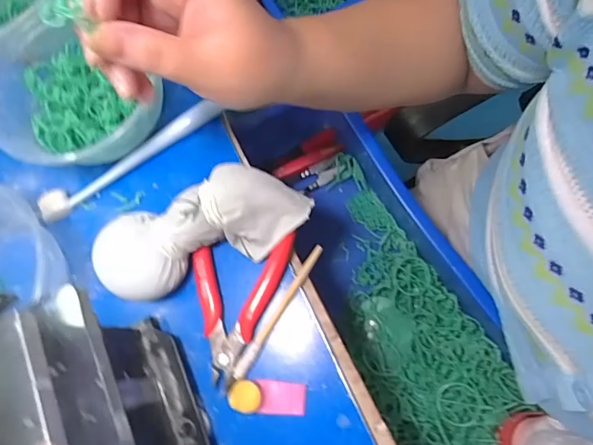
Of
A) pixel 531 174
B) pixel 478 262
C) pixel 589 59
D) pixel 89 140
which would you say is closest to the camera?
pixel 589 59

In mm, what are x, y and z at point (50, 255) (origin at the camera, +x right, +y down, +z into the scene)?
(-193, 26, 347)

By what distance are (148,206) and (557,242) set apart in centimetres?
28.0

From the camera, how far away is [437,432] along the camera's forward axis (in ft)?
1.27

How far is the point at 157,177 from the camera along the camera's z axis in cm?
35.1

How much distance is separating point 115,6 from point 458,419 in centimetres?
40.1

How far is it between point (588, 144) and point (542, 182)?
0.03 m

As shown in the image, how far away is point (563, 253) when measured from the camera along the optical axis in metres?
0.23

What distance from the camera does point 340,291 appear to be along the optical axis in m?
0.45

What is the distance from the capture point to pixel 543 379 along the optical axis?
1.101ft

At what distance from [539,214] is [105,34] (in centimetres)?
23.4

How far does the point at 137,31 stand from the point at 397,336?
0.34 m

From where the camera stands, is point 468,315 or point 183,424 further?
point 468,315

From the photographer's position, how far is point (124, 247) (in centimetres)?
29.6

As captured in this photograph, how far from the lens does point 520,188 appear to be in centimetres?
25.7

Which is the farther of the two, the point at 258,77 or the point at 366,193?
the point at 366,193

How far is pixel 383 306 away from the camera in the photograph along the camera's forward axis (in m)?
0.43

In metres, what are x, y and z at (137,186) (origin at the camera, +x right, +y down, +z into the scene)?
(-0.127, -0.029, 0.350)

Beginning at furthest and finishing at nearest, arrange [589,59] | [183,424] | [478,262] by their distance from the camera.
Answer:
[478,262] → [183,424] → [589,59]

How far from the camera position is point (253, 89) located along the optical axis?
0.747 ft

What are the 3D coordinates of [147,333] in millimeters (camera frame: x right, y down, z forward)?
(-103, 77, 306)

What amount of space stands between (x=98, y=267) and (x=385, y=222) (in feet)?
0.91

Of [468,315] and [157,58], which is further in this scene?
[468,315]
